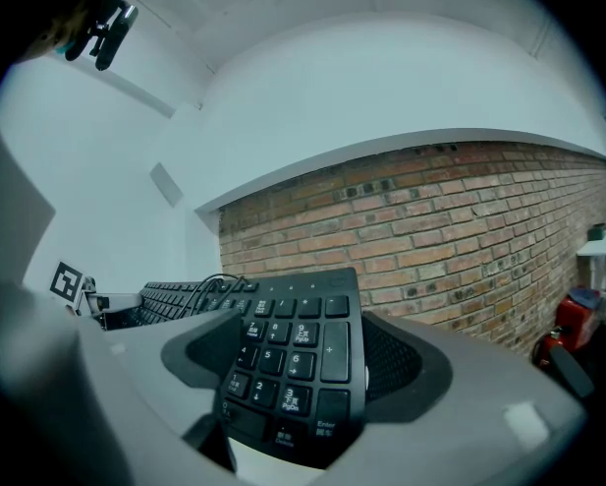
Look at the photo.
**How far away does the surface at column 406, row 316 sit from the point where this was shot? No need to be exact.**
Around 44cm.

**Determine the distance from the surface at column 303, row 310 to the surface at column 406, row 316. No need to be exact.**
approx 55cm

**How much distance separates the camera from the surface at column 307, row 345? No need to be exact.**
That's 7cm.

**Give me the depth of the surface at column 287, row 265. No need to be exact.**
61cm, roughly.

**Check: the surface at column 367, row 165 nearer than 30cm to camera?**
no

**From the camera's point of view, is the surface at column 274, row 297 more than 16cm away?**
no

